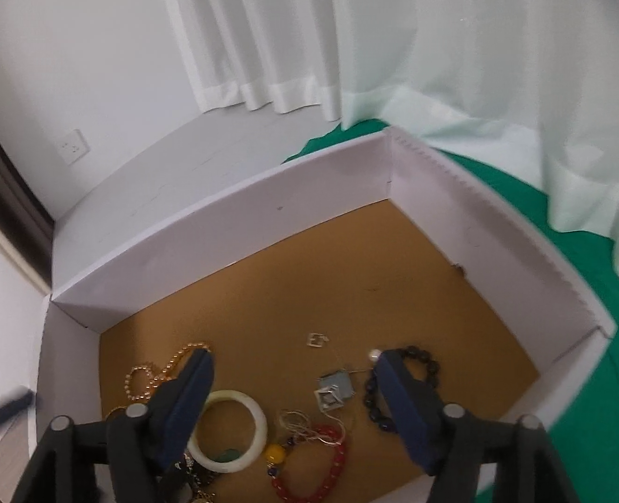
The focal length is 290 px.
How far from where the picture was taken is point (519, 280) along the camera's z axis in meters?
0.194

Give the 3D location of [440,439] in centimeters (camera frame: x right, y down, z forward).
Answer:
(3.6, 4.9, 5.9)

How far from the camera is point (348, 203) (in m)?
0.337

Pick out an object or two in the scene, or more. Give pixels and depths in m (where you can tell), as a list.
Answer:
- open white box (225,233): 0.310 m
- green cloth (578,419)
- white bangle (229,433)
- black bead bracelet (420,363)
- red bead bracelet (327,470)

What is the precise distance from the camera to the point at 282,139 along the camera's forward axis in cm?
58.9

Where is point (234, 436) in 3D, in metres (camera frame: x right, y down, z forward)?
(-0.059, 0.148, 0.190)

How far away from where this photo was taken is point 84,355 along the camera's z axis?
23.8 centimetres

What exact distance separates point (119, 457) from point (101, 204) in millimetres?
767

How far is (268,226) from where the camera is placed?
32.0 centimetres

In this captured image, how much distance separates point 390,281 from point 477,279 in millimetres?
87

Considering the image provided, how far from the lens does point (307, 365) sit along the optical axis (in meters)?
0.218

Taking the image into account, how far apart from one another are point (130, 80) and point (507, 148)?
36.53 inches

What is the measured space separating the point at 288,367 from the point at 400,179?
0.794ft

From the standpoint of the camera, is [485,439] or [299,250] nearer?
[485,439]

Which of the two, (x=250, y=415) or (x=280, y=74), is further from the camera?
(x=280, y=74)

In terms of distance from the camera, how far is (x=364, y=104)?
46.9cm

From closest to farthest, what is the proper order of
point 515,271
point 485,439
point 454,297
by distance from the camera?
point 485,439 → point 515,271 → point 454,297

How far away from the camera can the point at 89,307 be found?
0.262 m
